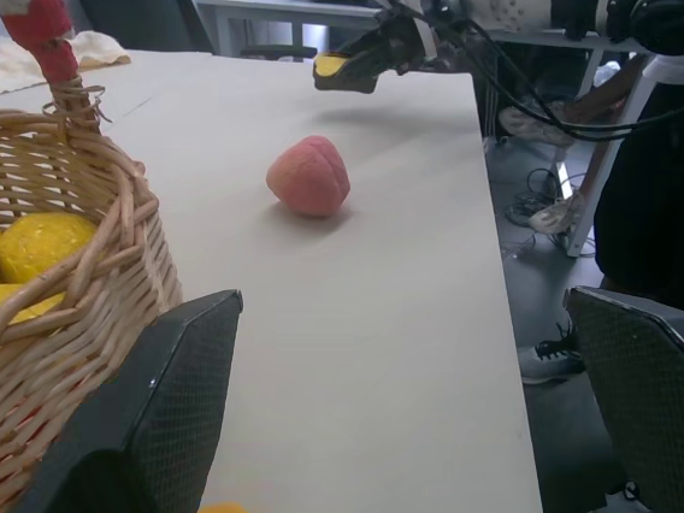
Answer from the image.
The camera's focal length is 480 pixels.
At what distance from the camera does pixel (x=682, y=410) appear? Tell me briefly. Answer: Pixel (x=682, y=410) sits 6.4cm from the camera.
Length of the straight line joining pixel (x=682, y=410) and pixel (x=632, y=472)? Tell me briefly. Answer: The distance from pixel (x=682, y=410) to pixel (x=632, y=472) is 1.8cm.
Estimate depth: pixel (x=632, y=472). Use a full sentence. Answer: From the look of it, pixel (x=632, y=472) is 7.5cm from the camera.
